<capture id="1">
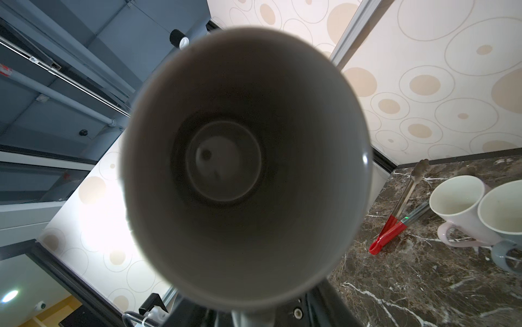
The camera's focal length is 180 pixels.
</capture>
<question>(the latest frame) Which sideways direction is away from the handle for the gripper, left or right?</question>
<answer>Left.</answer>
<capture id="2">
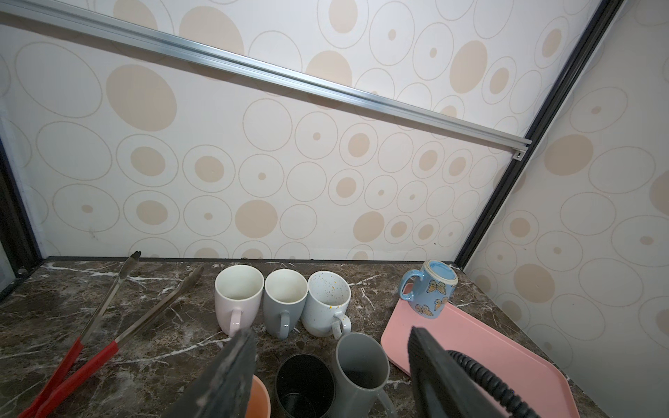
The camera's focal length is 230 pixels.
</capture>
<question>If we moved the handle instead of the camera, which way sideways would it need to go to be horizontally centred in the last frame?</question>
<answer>Right.</answer>
